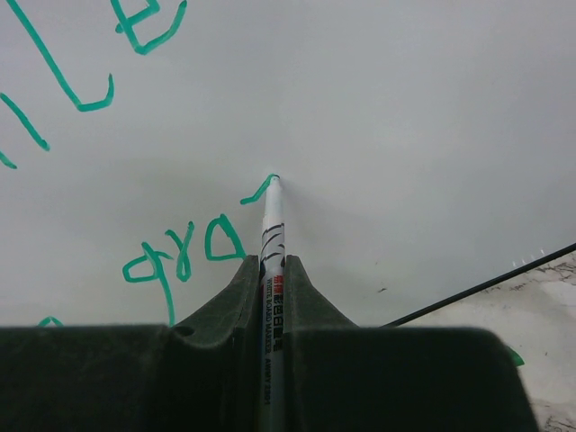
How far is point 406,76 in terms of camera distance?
16.6 cm

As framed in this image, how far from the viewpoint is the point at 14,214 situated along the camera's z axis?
17.1 centimetres

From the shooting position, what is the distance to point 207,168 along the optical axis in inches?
6.85

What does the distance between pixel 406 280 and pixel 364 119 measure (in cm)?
11.5

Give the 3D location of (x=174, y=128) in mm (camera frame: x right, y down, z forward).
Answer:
(-53, -41, 162)

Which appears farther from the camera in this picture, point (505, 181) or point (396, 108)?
point (505, 181)

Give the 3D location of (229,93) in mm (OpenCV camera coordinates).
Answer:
(-27, -56, 158)

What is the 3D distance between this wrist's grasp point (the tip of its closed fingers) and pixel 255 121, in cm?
6.8

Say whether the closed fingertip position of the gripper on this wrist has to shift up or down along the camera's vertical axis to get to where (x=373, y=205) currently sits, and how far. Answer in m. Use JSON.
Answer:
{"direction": "up", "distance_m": 0.027}

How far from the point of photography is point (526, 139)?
19.2 cm

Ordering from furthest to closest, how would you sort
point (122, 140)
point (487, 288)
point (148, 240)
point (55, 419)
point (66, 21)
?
point (487, 288)
point (148, 240)
point (122, 140)
point (66, 21)
point (55, 419)

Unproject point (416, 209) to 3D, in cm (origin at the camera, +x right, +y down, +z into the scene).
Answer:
(7.3, -0.5, 20.5)

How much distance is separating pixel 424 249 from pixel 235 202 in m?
0.122

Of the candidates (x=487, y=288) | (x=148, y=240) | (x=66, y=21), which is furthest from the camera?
(x=487, y=288)

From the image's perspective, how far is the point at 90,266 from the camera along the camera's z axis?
19.3cm

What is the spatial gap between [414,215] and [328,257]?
0.057m

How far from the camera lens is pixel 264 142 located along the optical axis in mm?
172

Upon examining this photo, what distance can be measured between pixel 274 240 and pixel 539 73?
0.517 feet

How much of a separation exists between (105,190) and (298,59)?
11.1cm

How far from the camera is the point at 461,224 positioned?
216 millimetres

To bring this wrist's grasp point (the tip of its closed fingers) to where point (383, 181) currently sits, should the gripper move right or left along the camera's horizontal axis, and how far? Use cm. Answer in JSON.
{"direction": "right", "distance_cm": 5.7}

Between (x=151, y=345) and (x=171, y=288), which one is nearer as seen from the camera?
(x=151, y=345)

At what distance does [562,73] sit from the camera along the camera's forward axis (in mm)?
176

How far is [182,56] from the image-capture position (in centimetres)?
14.8

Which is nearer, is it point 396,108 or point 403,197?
point 396,108

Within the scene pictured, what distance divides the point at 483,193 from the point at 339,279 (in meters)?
0.100

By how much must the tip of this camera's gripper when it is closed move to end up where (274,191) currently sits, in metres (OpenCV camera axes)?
(-0.001, -0.033, 0.021)
